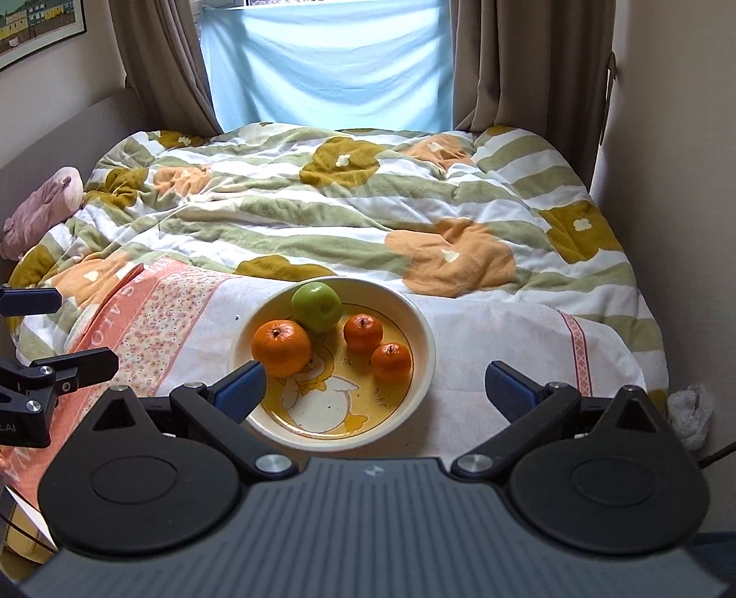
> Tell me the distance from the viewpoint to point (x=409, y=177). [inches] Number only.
33.9
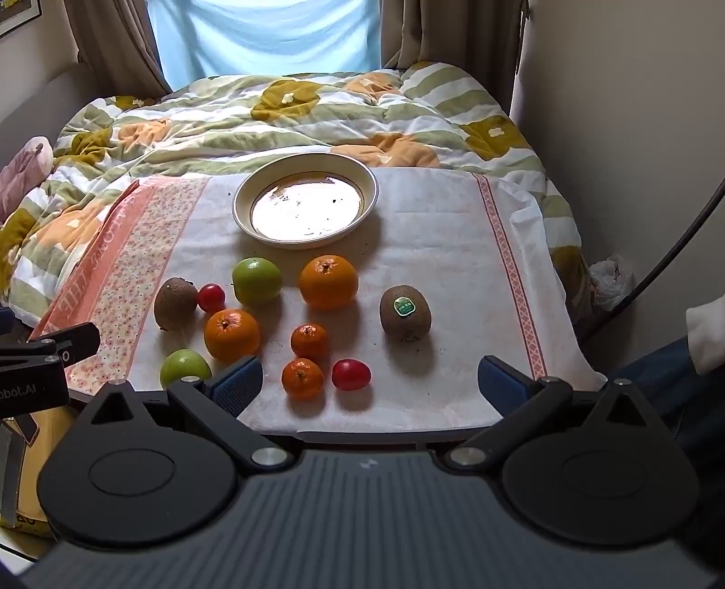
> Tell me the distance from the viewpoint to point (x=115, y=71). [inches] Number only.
43.8
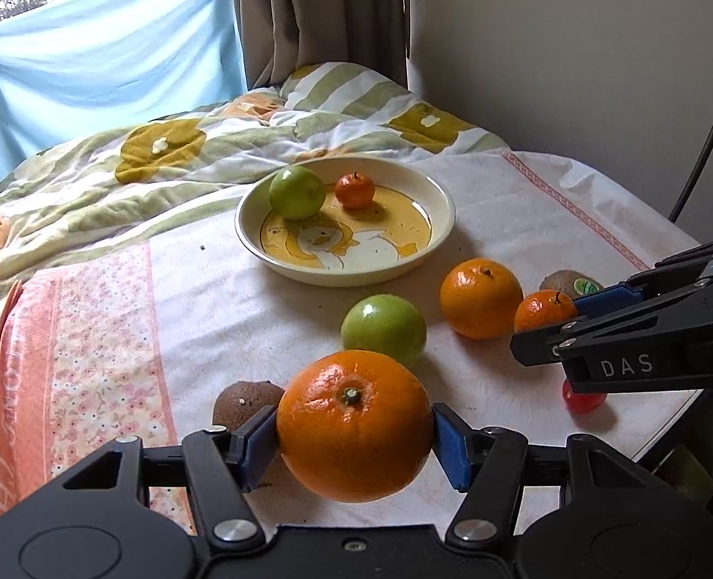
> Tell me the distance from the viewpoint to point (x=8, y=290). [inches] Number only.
25.0
